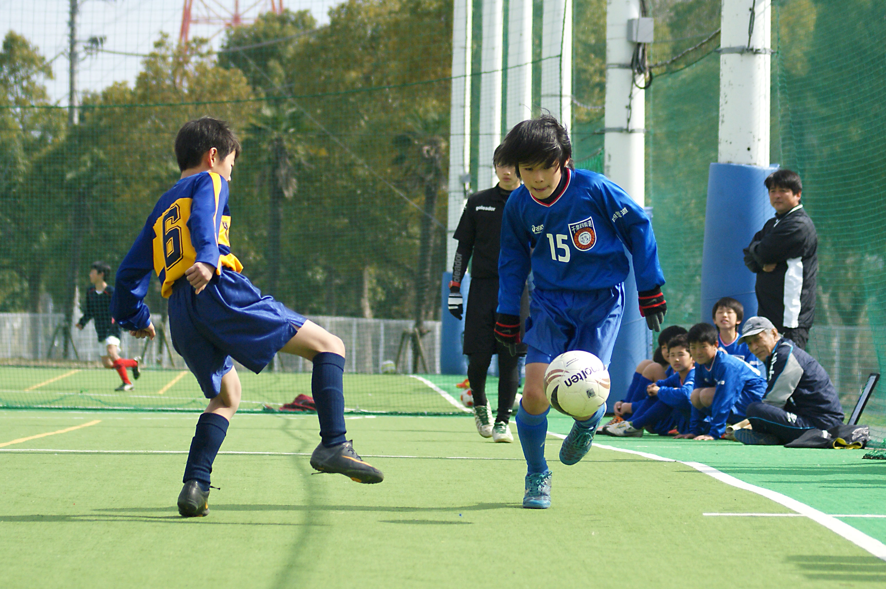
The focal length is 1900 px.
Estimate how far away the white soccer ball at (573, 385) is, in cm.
793.0
